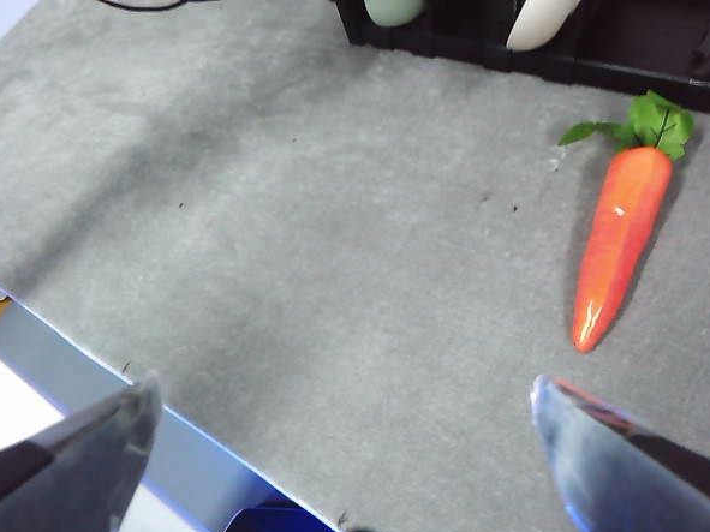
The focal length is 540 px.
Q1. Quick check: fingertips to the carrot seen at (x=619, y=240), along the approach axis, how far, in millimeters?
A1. 210 millimeters along the approach axis.

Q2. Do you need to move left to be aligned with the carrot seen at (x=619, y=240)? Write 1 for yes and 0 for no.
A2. 0

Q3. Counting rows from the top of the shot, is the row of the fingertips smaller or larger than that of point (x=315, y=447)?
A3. The row number is smaller for the fingertips.

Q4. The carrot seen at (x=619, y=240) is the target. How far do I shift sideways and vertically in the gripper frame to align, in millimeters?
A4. Move 166 millimeters to the right and 23 millimeters down.

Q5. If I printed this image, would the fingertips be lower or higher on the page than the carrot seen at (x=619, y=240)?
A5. The fingertips are lower in the image.

